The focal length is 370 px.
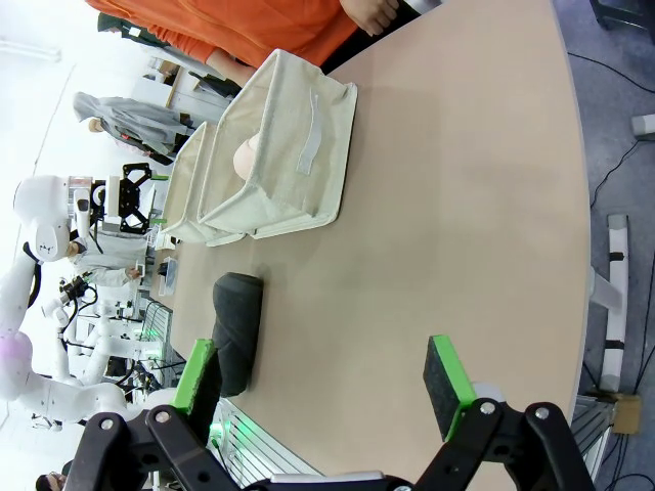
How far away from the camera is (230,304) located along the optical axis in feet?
1.923

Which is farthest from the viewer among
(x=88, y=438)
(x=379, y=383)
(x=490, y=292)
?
(x=379, y=383)

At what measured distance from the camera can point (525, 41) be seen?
285 mm

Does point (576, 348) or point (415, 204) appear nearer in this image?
point (576, 348)

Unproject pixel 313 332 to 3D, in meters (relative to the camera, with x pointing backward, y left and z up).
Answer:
(-0.481, 0.020, -0.104)

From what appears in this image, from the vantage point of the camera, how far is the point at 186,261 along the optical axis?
1125 millimetres

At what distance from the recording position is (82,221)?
615mm

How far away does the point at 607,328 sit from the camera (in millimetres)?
800

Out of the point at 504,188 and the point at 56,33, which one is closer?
the point at 504,188

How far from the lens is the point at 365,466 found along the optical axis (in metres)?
0.353

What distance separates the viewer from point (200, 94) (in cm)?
387.0

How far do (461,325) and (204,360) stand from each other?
0.244 m

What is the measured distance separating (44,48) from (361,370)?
634.4 cm

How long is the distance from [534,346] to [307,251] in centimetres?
35.2

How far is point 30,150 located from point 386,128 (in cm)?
579.3

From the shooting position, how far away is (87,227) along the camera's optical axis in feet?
2.065

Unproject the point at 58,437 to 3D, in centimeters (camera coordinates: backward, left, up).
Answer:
(-198.6, 200.5, -136.5)

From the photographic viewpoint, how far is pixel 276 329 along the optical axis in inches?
22.15

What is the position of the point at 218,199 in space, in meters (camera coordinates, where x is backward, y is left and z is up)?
(-0.667, 0.205, 0.100)

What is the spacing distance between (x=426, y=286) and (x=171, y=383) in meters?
2.009

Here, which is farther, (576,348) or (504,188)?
(504,188)

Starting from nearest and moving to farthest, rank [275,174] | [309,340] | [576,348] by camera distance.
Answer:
[576,348], [275,174], [309,340]

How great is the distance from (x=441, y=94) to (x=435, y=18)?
0.426ft
